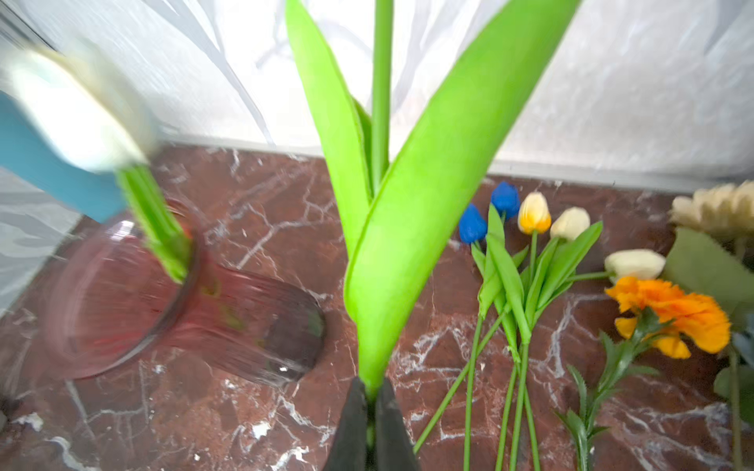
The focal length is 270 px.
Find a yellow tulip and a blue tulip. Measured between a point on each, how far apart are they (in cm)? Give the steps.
Yellow tulip: pixel (535, 219), depth ≈ 30.0 cm
Blue tulip: pixel (506, 201), depth ≈ 32.2 cm
Gap in the image plane ≈ 3.0 cm
Depth gap = 32.2 - 30.0 = 2.2 cm
Total distance = √(gap in the image plane² + depth gap²) = √(3.0² + 2.2²) = 3.7 cm
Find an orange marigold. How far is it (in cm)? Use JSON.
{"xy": [640, 291], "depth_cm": 23.6}
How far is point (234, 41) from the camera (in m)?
0.380
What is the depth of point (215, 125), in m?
0.555
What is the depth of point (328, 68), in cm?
7.0
